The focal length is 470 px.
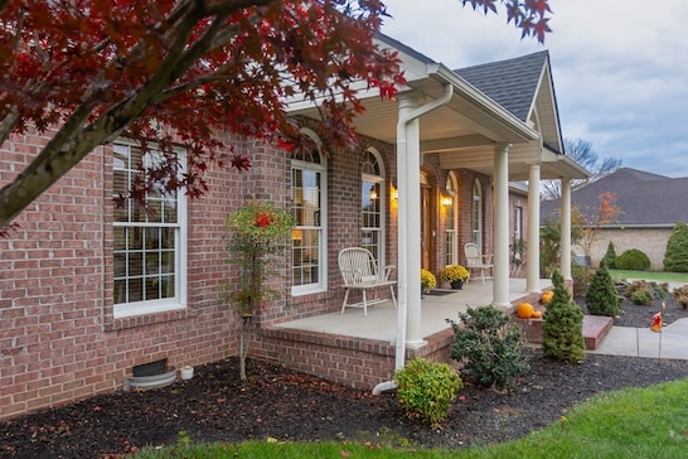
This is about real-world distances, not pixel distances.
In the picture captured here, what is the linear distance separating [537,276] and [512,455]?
22.2 feet

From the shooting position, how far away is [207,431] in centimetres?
396

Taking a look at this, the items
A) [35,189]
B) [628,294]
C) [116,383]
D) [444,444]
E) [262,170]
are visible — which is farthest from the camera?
[628,294]

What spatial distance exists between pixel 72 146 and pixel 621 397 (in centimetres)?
525

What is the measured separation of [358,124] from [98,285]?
13.4ft

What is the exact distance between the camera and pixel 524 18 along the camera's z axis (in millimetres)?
2058

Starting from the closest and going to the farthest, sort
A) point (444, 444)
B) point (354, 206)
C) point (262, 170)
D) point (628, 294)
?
1. point (444, 444)
2. point (262, 170)
3. point (354, 206)
4. point (628, 294)

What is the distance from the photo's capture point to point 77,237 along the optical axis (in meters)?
4.54

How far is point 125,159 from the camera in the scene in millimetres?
5103

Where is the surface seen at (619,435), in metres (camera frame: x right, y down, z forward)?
(2.22, 1.66, 3.80)

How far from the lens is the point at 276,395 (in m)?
4.87

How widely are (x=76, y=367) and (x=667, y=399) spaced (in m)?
5.75

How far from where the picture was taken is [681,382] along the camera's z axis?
17.1ft

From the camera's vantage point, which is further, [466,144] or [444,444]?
[466,144]

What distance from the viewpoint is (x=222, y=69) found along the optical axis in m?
2.02

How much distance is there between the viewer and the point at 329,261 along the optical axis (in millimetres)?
7295

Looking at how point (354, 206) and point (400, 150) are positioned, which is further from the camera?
point (354, 206)

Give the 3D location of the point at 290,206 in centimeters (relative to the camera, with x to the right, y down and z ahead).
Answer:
(-76, -33, 670)

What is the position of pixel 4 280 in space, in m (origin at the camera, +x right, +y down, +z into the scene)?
(-2.87, 0.43, 4.04)

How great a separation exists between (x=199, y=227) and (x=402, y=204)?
96.2 inches

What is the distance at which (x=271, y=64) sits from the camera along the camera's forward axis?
214 cm

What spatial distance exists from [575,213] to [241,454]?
15.1 m

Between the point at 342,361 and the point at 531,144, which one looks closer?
the point at 342,361
